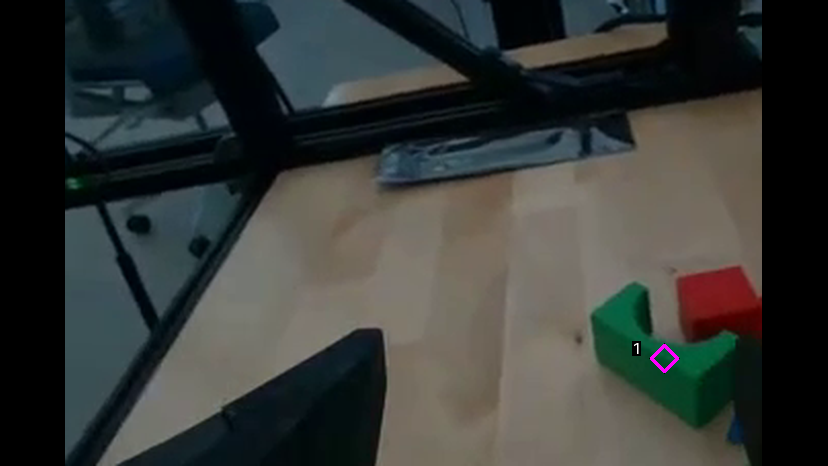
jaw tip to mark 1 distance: 17.2 cm
